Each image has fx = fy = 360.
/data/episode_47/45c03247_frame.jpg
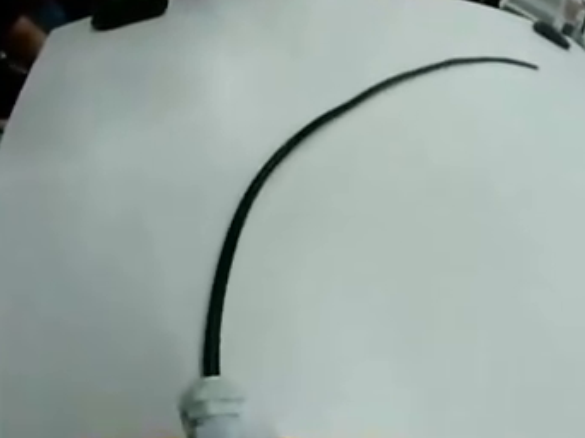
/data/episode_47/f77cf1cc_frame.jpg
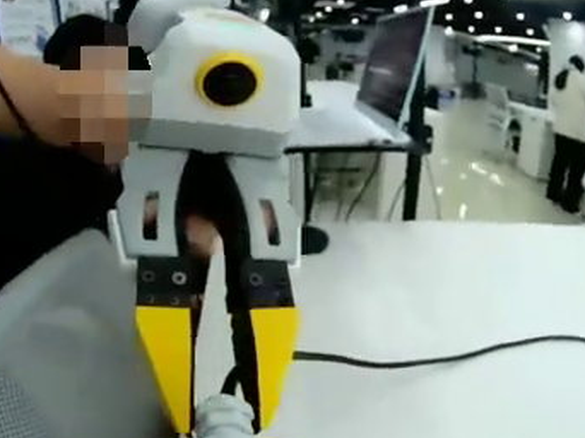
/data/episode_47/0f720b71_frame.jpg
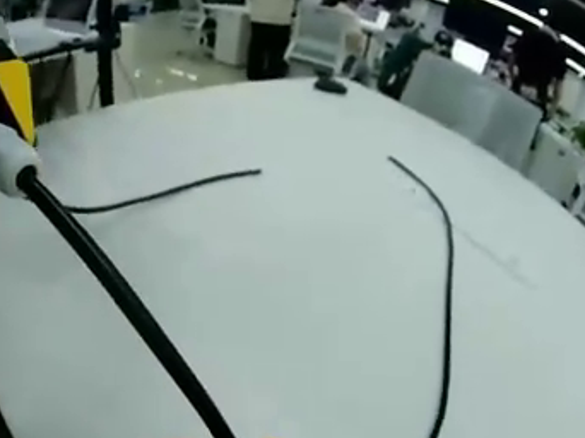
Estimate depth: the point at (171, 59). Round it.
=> 421 centimetres
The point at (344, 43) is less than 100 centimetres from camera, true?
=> No
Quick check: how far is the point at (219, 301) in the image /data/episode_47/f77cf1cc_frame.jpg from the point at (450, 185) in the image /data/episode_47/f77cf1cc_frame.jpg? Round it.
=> 335 centimetres
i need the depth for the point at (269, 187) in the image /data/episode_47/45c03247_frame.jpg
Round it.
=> 20 centimetres
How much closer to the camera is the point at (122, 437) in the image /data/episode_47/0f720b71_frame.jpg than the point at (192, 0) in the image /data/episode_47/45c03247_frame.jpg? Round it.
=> 25 centimetres
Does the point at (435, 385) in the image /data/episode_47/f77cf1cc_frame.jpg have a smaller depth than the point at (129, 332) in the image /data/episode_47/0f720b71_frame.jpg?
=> No
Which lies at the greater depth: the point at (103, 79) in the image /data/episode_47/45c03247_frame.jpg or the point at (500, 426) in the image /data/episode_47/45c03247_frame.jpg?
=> The point at (103, 79) in the image /data/episode_47/45c03247_frame.jpg
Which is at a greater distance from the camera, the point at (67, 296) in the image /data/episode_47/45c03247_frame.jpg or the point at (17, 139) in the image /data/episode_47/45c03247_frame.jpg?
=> The point at (17, 139) in the image /data/episode_47/45c03247_frame.jpg
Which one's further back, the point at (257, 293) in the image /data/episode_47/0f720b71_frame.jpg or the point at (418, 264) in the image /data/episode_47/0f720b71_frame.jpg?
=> The point at (418, 264) in the image /data/episode_47/0f720b71_frame.jpg
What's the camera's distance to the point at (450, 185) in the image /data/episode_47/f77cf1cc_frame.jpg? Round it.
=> 331 centimetres
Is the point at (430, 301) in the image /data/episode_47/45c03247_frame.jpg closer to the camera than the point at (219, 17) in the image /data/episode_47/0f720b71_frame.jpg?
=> Yes
